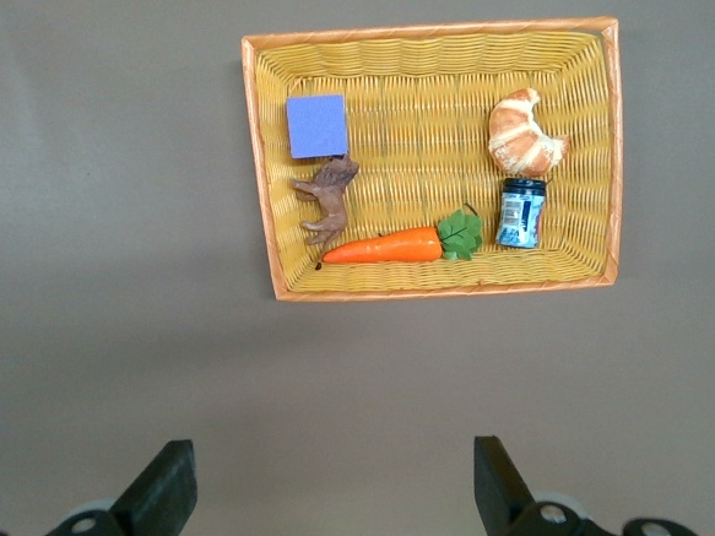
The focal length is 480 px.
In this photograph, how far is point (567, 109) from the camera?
0.547 m

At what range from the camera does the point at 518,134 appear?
52.4cm

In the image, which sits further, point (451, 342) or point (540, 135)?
point (451, 342)

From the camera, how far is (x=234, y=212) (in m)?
0.583

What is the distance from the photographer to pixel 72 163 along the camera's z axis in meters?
0.576

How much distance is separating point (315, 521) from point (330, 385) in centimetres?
20.0

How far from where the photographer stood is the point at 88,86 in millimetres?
559

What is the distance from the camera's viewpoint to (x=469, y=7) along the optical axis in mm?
539

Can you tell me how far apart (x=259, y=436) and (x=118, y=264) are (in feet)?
0.933

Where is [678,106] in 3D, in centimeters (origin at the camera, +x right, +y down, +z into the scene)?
(38.3, -19.3, 55.2)

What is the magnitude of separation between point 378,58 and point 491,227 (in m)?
0.237

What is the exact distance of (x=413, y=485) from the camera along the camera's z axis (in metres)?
0.635

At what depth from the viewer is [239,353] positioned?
2.008 feet

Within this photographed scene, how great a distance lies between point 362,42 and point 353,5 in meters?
0.079

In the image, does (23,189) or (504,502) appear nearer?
(504,502)

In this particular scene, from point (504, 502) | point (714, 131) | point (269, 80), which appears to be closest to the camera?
point (504, 502)

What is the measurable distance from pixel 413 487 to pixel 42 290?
0.546m

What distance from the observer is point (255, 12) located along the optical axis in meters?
0.543

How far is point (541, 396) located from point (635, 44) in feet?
1.454

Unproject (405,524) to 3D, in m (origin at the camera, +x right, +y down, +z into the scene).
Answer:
(0.066, 0.353, 0.645)

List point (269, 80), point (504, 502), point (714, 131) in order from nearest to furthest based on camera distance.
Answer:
1. point (504, 502)
2. point (269, 80)
3. point (714, 131)

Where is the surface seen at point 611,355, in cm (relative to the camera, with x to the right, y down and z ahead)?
(33.1, 11.3, 60.6)

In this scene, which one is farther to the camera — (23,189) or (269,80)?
(23,189)
